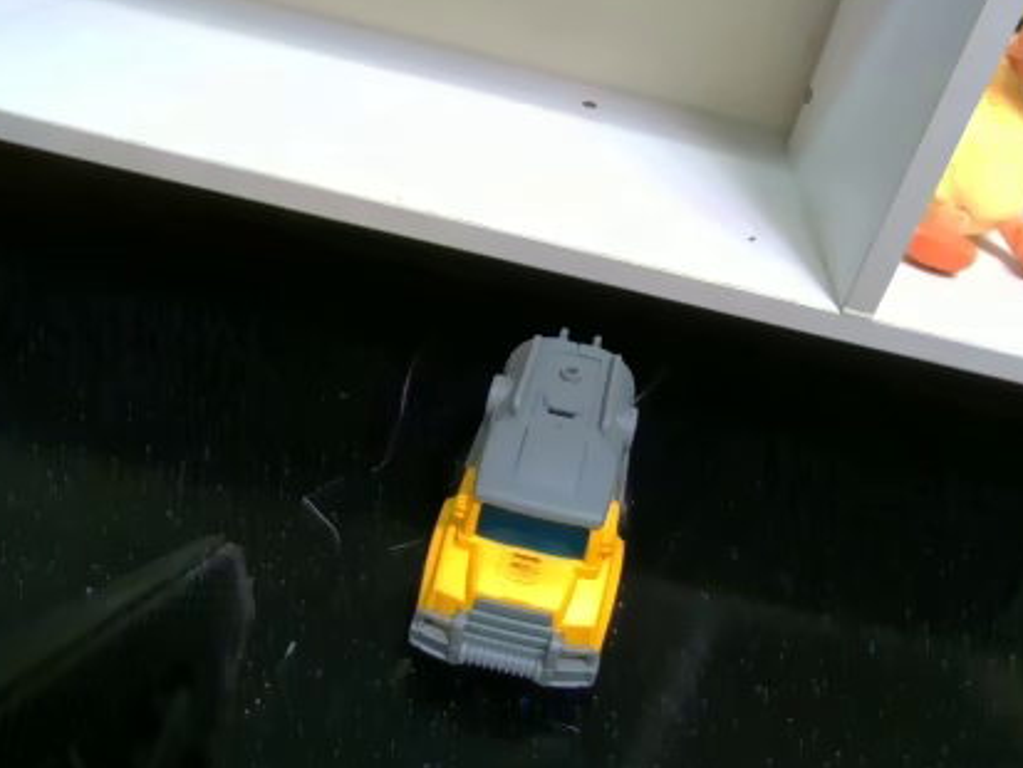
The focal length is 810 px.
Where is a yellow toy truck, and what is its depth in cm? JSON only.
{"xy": [528, 548], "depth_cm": 22.6}
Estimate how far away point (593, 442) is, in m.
0.24
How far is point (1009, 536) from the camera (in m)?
0.36
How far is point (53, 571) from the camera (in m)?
0.24
